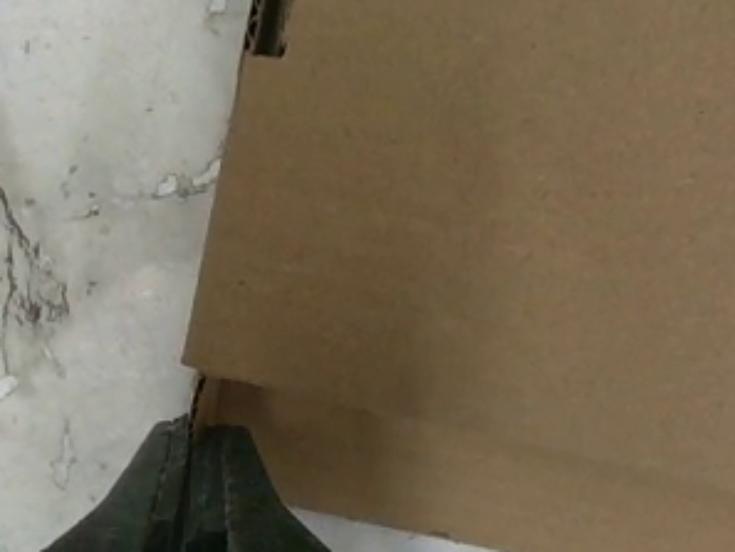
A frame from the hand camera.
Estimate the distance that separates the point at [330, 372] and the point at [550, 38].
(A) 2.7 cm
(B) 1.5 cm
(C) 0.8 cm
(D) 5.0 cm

D

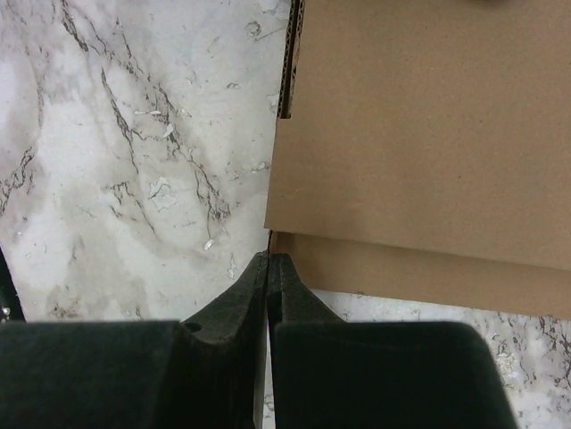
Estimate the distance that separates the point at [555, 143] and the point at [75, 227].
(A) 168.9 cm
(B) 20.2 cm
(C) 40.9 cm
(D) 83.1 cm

B

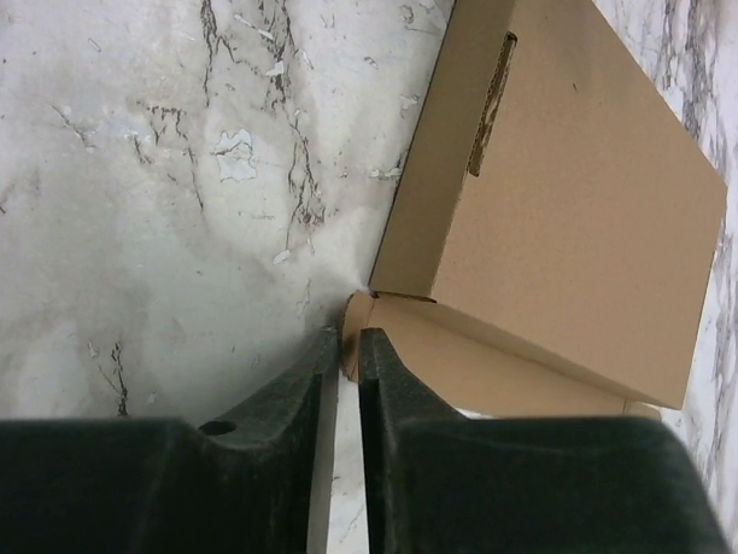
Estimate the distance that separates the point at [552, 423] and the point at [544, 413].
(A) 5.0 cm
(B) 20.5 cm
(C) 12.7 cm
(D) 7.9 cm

B

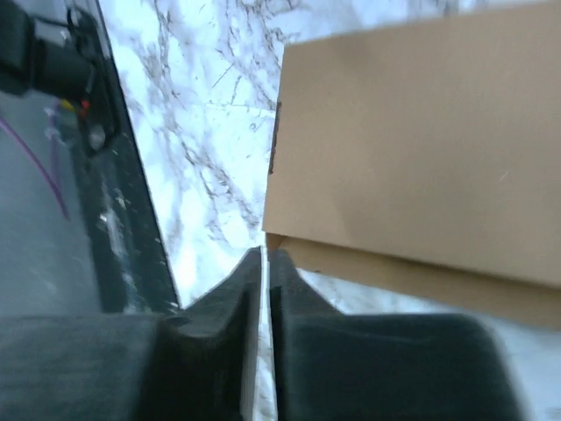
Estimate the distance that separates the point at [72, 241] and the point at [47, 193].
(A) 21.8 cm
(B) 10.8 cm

B

